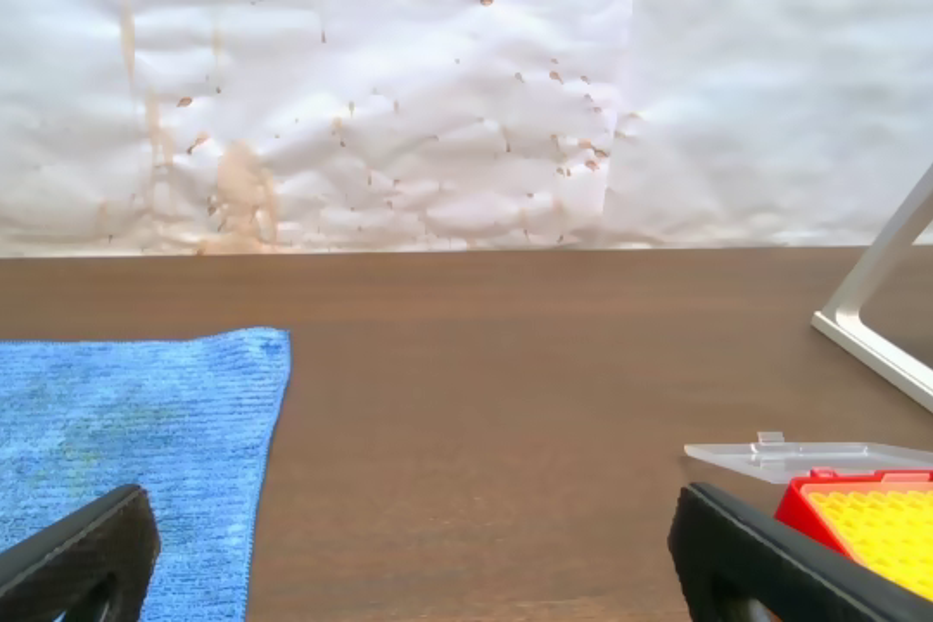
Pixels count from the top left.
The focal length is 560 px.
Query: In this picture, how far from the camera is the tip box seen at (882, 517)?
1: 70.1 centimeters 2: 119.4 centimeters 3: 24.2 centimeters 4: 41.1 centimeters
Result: 3
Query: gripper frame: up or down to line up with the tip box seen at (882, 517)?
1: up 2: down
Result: 2
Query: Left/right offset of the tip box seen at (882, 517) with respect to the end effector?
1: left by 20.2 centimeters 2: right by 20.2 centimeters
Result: 2
